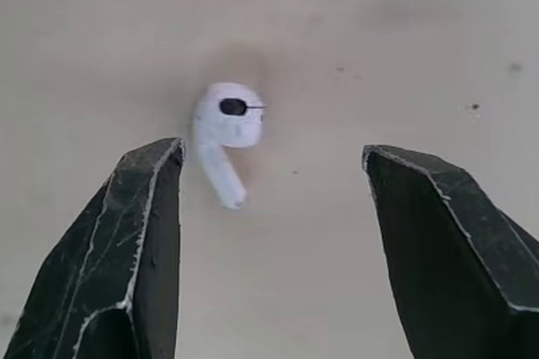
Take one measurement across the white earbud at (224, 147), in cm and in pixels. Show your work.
Actual size ≈ 2.8 cm
Endpoints: (219, 198), (232, 83)
Size in the image = √((232 − 219)² + (198 − 83)²) = 116 px
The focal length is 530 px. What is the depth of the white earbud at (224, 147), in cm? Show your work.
Depth = focal length × actual size ÷ size in the image = 530 × 2.8 ÷ 116 = 12.8 cm
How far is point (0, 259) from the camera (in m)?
0.126
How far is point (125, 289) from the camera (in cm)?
6.1
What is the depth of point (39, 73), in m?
0.117
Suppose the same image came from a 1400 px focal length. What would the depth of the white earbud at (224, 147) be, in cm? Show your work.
Depth = focal length × actual size ÷ size in the image = 1400 × 2.8 ÷ 116 = 33.8 cm
